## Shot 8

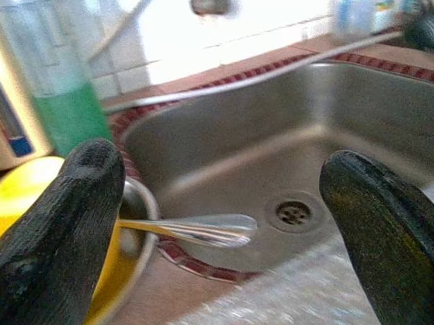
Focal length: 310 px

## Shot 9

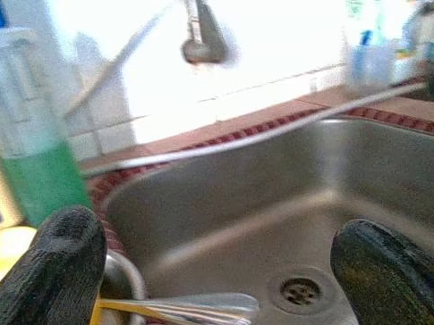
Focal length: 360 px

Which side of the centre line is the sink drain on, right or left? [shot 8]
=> right
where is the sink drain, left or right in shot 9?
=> right
